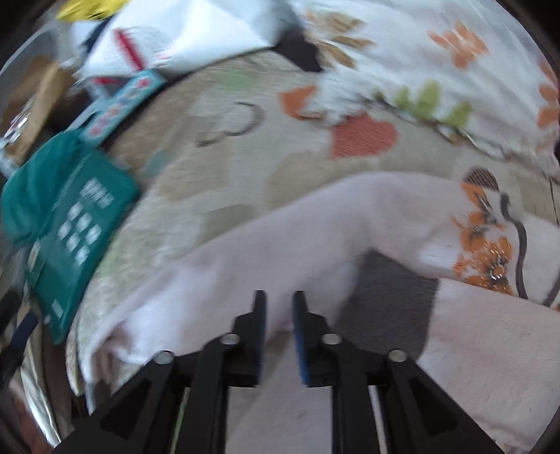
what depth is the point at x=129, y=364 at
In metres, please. 0.164 m
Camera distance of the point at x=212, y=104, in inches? 14.5 in
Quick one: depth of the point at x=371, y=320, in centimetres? 13.4 cm
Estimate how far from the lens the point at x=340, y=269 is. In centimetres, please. 15.5 cm
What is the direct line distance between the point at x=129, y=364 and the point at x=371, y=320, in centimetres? 25.4 cm
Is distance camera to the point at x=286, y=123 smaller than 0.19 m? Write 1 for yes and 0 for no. 0
